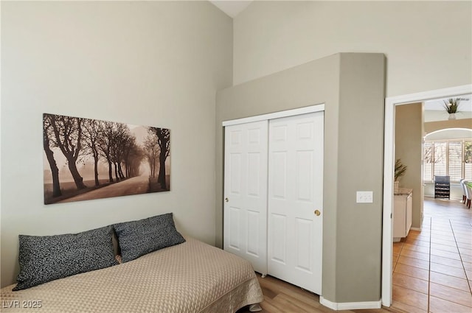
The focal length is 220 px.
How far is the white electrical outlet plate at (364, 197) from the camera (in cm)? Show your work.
Edge pixels: (356, 197), (373, 197)
Real size ~ 17.1 cm
Size in pixels = 373 - 356 = 17 px
Depth = focal length * real size / size in pixels = 220 * 17.1 / 17 = 221.3 cm
